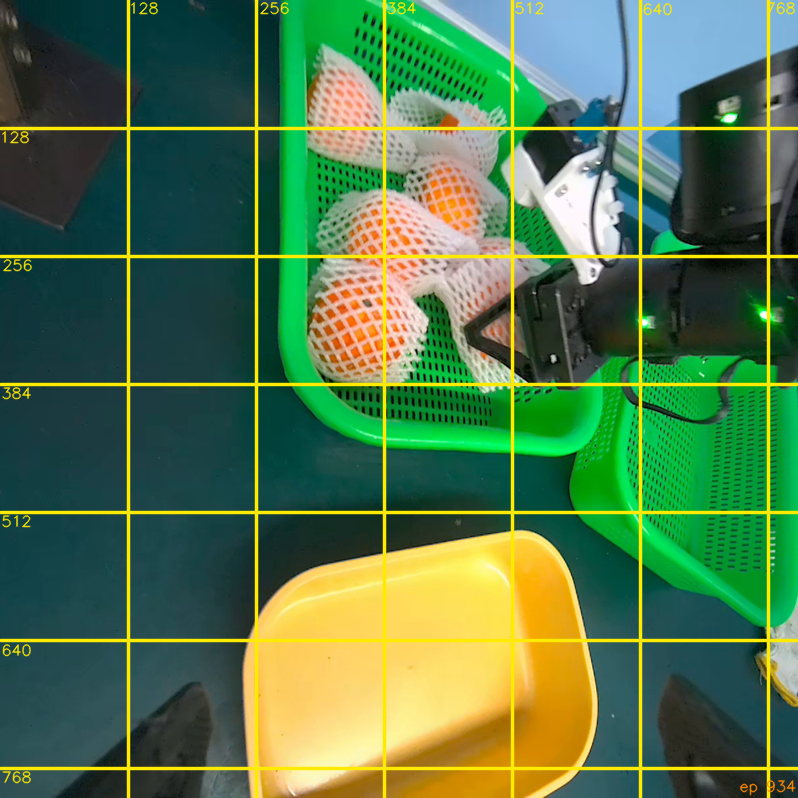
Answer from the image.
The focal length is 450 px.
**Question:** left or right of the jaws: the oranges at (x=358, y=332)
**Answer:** Left

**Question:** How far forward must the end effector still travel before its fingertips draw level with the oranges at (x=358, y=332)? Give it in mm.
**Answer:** 240 millimeters

